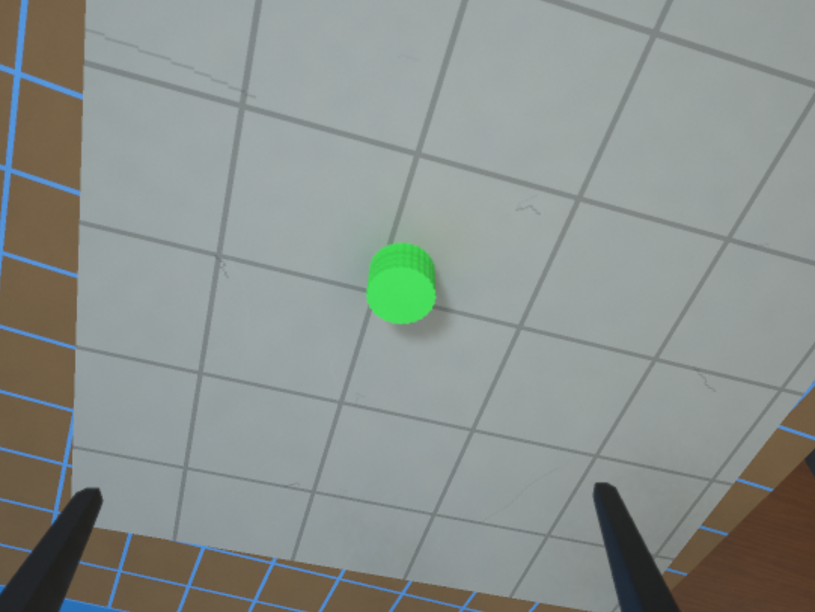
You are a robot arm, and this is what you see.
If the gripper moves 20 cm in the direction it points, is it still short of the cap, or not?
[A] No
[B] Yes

A

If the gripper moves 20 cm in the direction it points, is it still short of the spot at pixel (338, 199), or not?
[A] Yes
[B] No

B

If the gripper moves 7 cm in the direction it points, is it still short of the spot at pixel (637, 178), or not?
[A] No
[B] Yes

B

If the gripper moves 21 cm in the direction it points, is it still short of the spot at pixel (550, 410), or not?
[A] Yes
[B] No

B

